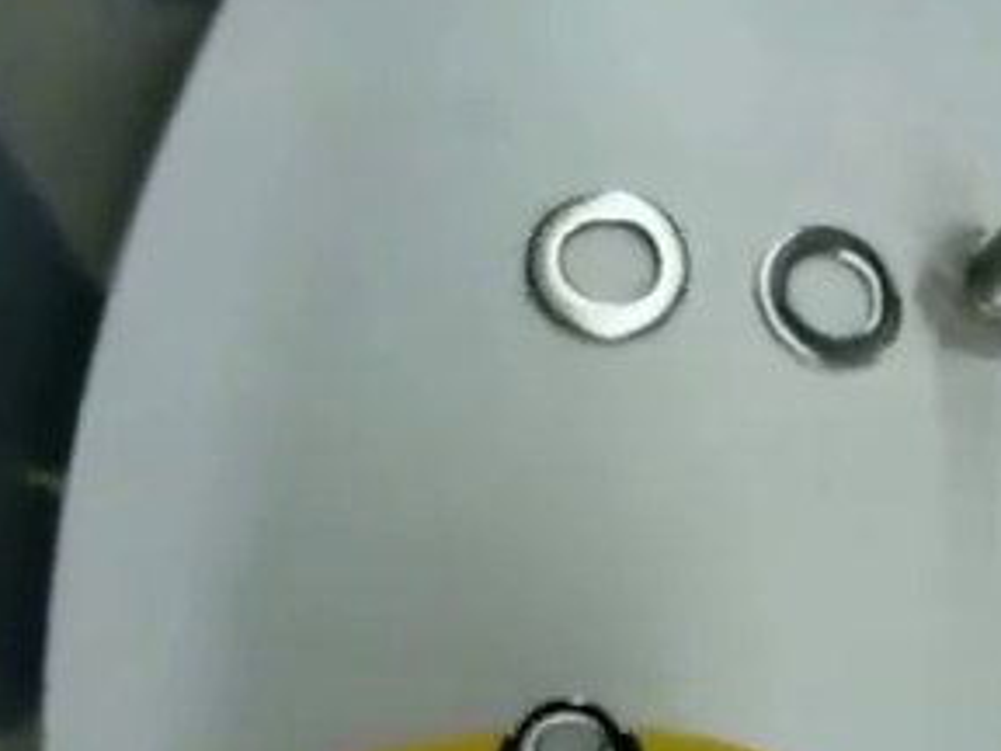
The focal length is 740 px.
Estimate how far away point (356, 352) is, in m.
0.152
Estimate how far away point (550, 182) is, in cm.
16.4
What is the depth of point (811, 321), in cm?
15.4
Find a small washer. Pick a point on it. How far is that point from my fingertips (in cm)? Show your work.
Where the fingertips would meet: pixel (568, 748), depth ≈ 12.5 cm
Small washer: pixel (606, 321), depth ≈ 15.3 cm
Forward = object depth - fingertip depth = 15.3 - 12.5 = 2.8 cm
Right of the fingertips ≈ 0.9 cm
Down from the fingertips ≈ -8.1 cm
Straight-line distance = √(forward² + right² + down²) = √(2.8² + 0.9² + (-8.1)²) = 8.6 cm
